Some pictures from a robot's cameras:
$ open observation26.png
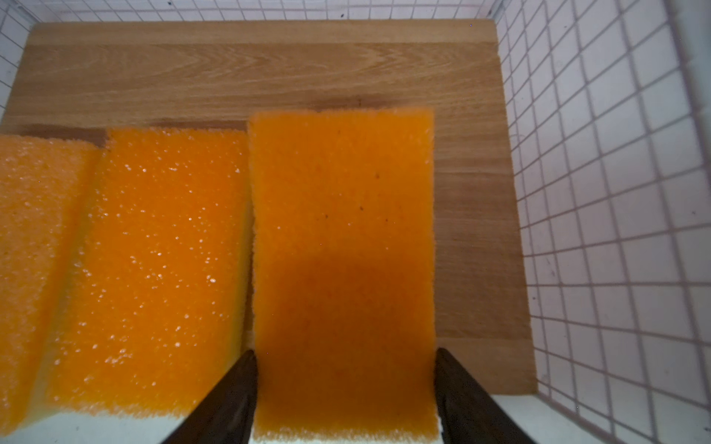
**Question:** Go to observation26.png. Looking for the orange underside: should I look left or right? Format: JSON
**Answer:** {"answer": "left"}

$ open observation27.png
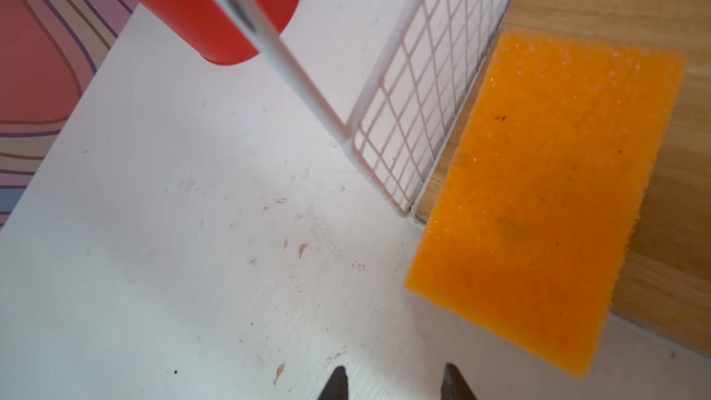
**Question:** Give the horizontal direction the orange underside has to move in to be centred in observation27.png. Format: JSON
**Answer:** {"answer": "left"}

